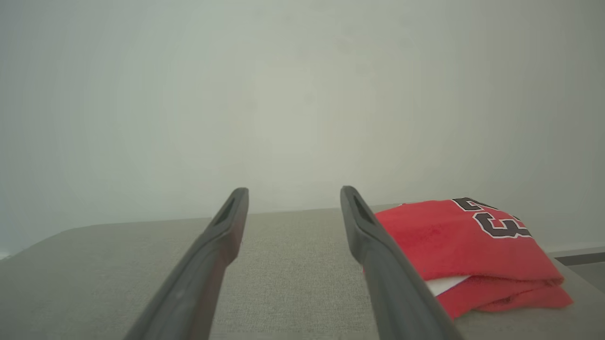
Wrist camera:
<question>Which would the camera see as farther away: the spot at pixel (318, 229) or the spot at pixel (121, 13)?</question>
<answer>the spot at pixel (121, 13)</answer>
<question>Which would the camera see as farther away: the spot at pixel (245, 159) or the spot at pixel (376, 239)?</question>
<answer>the spot at pixel (245, 159)</answer>
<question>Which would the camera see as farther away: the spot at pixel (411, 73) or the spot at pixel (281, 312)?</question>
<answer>the spot at pixel (411, 73)</answer>
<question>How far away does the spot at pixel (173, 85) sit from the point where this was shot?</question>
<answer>61.5cm from the camera.</answer>
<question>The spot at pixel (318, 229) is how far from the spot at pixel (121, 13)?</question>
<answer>I get 73.5cm.</answer>
